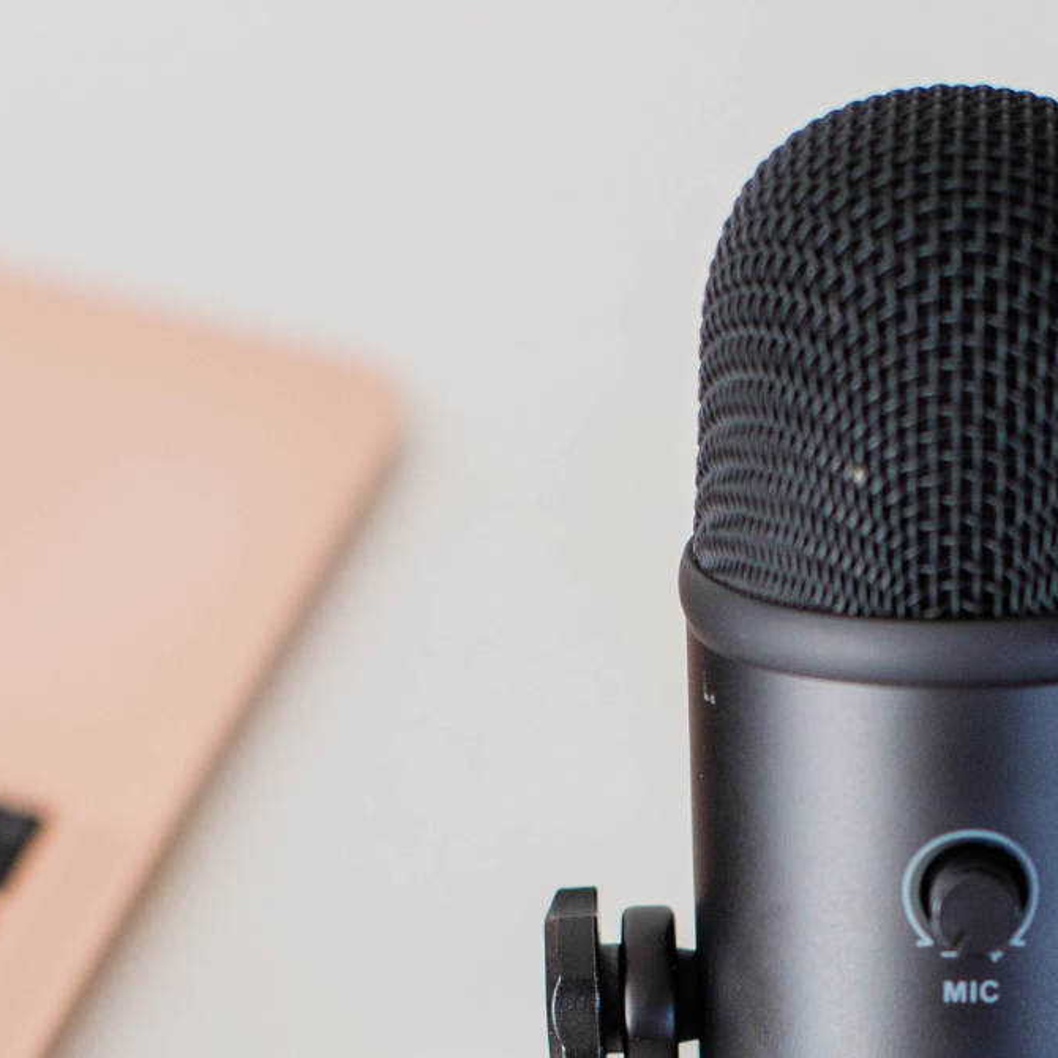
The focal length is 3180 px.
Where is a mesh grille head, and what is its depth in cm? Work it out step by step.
Pixel: (956, 371)
Endpoints: (926, 618), (992, 89)
Span in pixels = √((992 − 926)² + (618 − 89)²) = 533 px
Actual span ≈ 5.9 cm
Depth = focal length × actual span / span in pixels = 3180 × 5.9 / 533 = 35.2 cm
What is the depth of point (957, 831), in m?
0.365
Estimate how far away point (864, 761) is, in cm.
36.4
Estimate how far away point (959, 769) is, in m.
0.362
